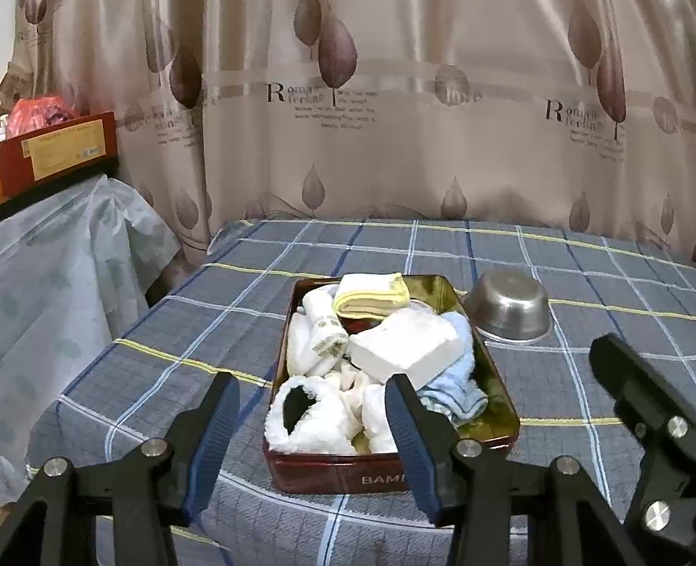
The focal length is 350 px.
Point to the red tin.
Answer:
(394, 471)

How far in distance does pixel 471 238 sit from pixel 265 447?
52.8cm

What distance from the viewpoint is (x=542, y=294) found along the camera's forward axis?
0.37 metres

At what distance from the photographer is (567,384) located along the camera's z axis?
0.955 ft

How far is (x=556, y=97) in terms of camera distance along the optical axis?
50.2 cm

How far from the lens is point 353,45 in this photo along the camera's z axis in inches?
20.32

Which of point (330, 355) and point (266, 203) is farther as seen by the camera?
point (266, 203)

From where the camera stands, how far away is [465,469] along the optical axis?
7.0 cm

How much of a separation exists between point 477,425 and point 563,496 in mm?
223

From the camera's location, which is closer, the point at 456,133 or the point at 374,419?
the point at 374,419

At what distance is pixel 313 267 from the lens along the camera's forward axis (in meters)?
0.53

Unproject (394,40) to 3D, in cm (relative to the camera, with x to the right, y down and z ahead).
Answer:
(9.5, -42.6, 50.5)

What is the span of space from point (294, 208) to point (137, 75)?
21.21 inches

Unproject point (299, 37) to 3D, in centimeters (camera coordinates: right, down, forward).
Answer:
(-7.9, -47.6, 55.0)

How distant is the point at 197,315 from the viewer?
1.355 ft

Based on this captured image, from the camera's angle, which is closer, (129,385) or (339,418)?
(339,418)

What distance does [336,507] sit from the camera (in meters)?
0.20

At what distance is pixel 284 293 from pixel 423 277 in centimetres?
18.5
